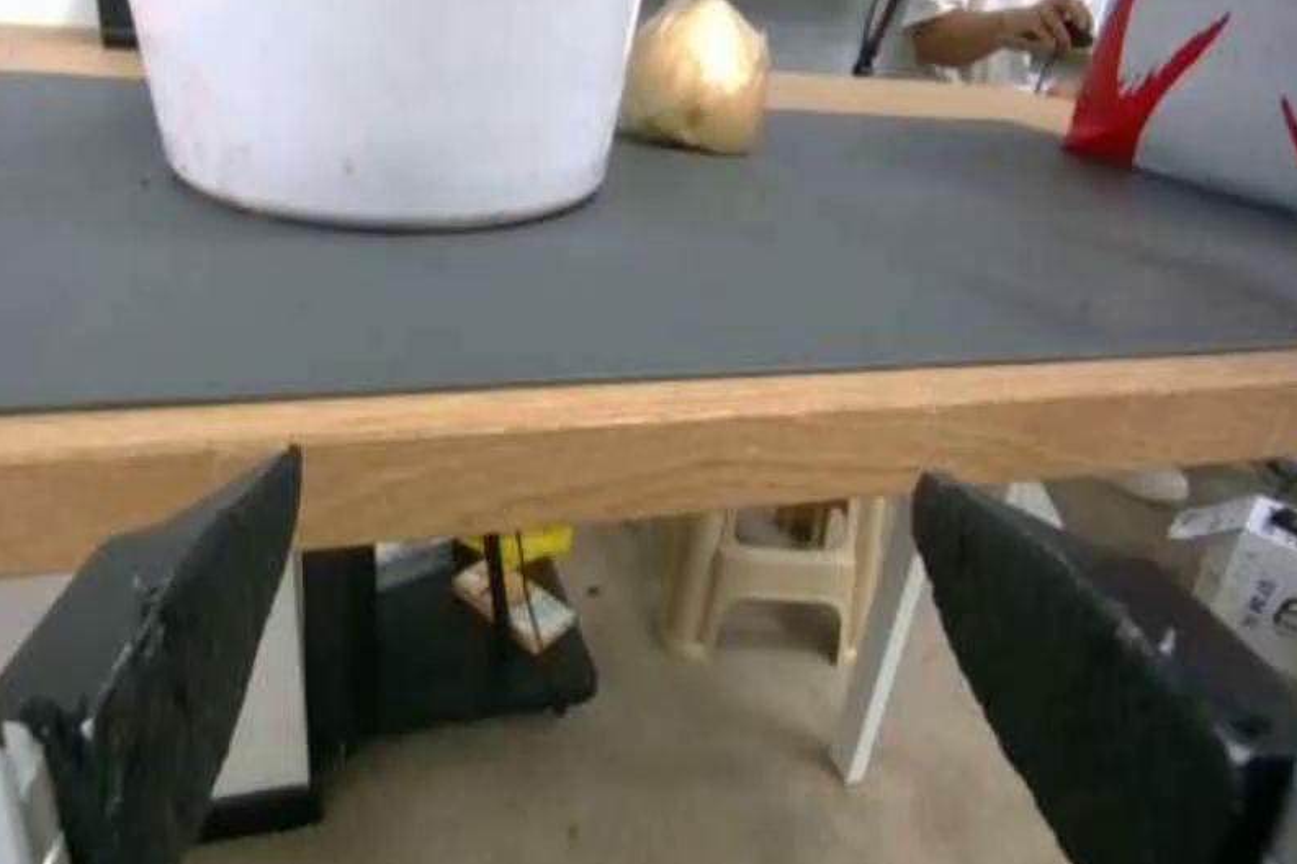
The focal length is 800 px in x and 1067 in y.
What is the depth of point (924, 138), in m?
0.573
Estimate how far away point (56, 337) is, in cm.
21.4
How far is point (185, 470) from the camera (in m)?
0.191
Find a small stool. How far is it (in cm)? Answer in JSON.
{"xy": [782, 578], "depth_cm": 139.5}
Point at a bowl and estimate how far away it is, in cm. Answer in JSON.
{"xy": [390, 56], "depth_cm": 26.4}
